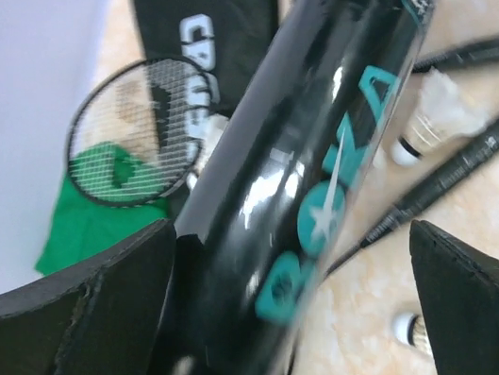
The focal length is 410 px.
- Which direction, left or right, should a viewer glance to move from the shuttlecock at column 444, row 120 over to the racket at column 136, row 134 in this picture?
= left
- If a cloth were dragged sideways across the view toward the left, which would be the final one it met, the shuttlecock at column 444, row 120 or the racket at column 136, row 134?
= the racket
